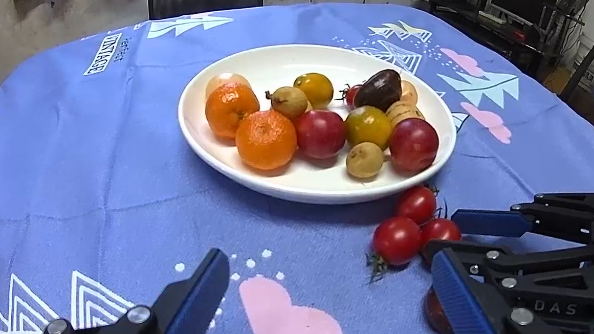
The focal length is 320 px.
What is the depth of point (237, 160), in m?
0.24
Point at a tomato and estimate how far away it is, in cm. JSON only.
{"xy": [396, 241], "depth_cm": 18.3}
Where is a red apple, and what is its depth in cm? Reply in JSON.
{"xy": [322, 130], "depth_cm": 23.0}
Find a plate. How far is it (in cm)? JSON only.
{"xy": [271, 68], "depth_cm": 34.4}
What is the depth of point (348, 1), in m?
1.39
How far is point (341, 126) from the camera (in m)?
0.24
